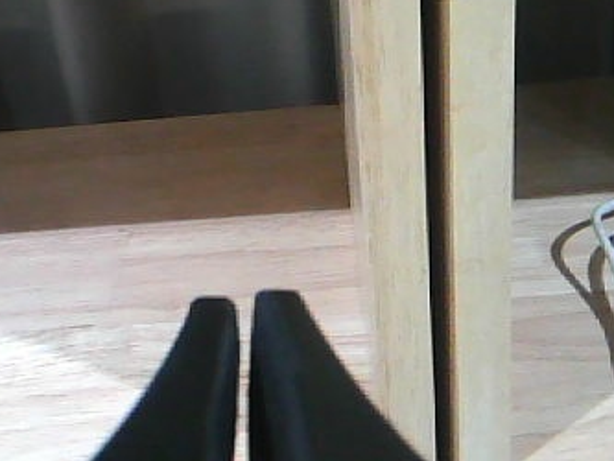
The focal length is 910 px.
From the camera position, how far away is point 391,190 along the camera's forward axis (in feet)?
0.826

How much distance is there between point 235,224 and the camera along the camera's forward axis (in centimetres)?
45.9

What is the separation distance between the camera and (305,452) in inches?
3.23

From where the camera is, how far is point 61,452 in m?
0.337

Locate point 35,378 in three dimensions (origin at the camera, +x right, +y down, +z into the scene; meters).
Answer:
(-0.109, 0.060, 0.370)

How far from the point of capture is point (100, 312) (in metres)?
0.406

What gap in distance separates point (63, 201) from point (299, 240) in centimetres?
14.2

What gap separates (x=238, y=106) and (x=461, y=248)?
0.407 meters

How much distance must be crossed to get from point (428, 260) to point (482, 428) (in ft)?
0.205

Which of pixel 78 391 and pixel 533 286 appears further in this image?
pixel 533 286

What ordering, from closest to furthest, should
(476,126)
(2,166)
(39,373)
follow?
(476,126), (39,373), (2,166)

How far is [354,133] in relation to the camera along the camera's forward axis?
0.257 metres

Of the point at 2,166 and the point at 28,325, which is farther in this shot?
the point at 2,166

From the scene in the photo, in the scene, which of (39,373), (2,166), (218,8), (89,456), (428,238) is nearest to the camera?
(428,238)

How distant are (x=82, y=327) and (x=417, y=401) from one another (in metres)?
0.168

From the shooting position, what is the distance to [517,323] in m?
0.380

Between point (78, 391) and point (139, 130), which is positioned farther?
point (139, 130)

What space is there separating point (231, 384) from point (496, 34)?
0.163m

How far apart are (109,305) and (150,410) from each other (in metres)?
0.329

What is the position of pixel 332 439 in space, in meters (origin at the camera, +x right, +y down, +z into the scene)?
(0.002, 0.018, 0.084)

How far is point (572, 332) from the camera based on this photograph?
14.67 inches

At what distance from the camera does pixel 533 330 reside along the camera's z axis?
0.375 meters

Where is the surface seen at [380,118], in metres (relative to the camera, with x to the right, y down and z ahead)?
(0.019, -0.029, 0.240)
